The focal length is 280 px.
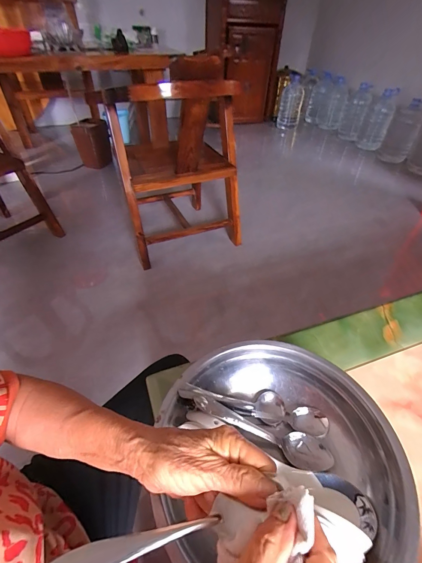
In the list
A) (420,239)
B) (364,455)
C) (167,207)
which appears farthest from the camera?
(420,239)

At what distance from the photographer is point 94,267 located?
1.559m

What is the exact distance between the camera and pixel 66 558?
177mm

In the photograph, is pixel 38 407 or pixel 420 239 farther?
pixel 420 239

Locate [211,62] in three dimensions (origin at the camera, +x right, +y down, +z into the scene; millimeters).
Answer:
(1, -728, 937)

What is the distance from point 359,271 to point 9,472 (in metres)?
1.418

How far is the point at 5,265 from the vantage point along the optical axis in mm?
1581

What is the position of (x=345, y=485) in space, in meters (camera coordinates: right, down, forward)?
(0.149, 0.226, 0.311)

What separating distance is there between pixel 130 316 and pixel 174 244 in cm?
48.8

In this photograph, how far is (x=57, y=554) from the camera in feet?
0.990

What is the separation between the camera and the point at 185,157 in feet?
3.758

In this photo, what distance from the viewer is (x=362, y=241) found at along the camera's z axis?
155.7cm

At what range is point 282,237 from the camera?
153.3 cm

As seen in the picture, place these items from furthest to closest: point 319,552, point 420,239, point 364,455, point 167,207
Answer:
point 420,239 > point 167,207 > point 364,455 > point 319,552

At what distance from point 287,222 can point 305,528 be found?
1.602m

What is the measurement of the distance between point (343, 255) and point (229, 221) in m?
0.603

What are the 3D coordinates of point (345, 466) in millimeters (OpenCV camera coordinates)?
(157, 216, 330)

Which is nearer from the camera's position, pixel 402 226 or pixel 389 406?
pixel 389 406

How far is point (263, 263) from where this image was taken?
1.390 m

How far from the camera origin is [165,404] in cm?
33.4

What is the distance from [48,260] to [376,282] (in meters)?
1.733

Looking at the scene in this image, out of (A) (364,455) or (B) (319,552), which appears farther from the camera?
(A) (364,455)

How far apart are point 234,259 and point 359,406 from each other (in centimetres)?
109.7
